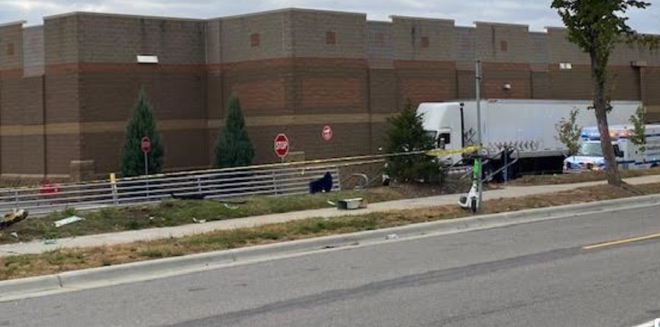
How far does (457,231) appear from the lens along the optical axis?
16.1 metres

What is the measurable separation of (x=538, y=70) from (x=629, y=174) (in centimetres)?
2676

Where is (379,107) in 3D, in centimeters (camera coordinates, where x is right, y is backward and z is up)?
(268, -4541, 299)

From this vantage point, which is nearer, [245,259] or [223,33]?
[245,259]

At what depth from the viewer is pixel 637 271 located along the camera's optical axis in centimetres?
1035

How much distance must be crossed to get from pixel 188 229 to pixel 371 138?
2970 centimetres

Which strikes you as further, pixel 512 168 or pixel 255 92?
pixel 255 92

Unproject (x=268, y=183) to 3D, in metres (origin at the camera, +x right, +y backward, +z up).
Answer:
(-1.90, -26.17, -0.63)

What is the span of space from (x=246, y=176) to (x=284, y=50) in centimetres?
1175

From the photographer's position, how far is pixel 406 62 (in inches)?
1845

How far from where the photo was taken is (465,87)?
50094 mm

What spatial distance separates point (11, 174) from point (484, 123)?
83.9 ft

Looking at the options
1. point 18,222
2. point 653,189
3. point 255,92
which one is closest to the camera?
point 18,222

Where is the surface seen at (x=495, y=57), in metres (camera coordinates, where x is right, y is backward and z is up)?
(10.10, -51.50, 6.45)

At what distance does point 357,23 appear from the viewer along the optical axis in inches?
1750

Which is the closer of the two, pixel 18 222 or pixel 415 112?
pixel 18 222

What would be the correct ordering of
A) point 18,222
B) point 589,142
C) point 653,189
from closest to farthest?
point 18,222 < point 653,189 < point 589,142

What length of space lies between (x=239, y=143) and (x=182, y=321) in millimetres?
33452

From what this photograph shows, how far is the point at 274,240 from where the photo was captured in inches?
560

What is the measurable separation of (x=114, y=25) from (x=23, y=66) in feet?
20.7

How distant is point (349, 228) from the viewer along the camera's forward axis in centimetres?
1555

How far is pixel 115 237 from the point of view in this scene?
49.1ft

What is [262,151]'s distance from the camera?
4322 centimetres
